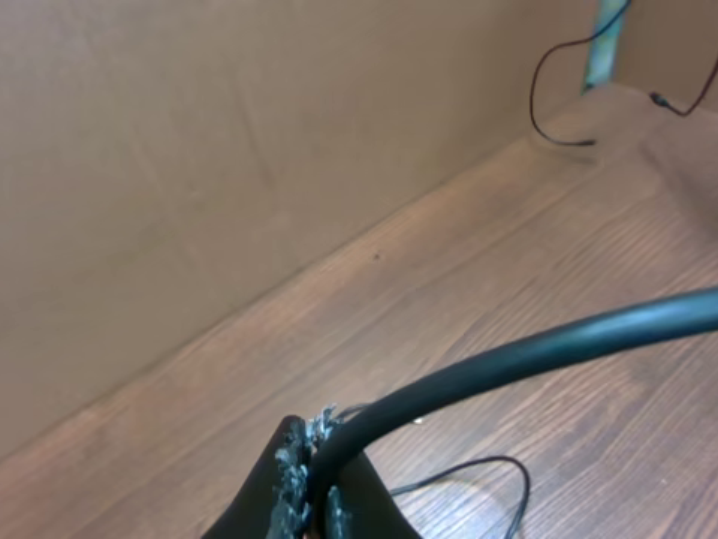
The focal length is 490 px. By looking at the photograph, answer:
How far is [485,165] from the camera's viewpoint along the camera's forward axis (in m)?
0.897

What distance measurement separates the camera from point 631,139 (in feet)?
2.883

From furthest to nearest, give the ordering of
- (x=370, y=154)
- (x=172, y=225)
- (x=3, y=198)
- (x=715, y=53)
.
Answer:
(x=715, y=53) > (x=370, y=154) > (x=172, y=225) > (x=3, y=198)

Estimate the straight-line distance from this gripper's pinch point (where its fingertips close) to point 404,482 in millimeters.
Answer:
493

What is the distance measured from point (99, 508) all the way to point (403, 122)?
67.6cm

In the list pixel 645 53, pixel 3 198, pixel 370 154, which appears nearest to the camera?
pixel 3 198

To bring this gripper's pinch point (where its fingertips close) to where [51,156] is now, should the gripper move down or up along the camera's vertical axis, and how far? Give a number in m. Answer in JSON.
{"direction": "up", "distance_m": 0.154}

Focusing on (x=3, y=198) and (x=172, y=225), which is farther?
(x=172, y=225)

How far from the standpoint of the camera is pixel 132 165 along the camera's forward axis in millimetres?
548

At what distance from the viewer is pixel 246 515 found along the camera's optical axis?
0.060 metres

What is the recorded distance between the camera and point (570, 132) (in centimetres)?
92.3

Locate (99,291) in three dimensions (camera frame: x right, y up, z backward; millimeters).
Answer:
(-335, -28, -602)

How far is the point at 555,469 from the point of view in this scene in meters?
0.527

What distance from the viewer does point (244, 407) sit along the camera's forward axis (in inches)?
25.08

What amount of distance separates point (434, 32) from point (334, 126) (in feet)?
0.652

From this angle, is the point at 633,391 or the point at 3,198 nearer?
the point at 3,198

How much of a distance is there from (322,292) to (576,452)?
15.61 inches

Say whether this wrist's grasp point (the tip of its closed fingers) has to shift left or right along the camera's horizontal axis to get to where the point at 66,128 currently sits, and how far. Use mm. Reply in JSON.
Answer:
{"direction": "left", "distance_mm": 299}

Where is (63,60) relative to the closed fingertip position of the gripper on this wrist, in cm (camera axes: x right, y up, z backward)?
(-28.2, 23.9, -35.9)

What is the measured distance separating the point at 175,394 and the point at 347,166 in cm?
41.6

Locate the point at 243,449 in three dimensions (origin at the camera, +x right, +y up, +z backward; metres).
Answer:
(-0.145, -0.225, -0.595)

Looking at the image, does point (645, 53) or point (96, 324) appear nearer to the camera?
point (96, 324)

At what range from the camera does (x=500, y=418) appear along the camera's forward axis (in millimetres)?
574

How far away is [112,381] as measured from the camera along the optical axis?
68.4 cm

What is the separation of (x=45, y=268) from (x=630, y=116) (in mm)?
987

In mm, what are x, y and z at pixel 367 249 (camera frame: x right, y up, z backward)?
(12, 33, -802)

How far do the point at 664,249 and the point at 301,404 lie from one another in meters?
0.543
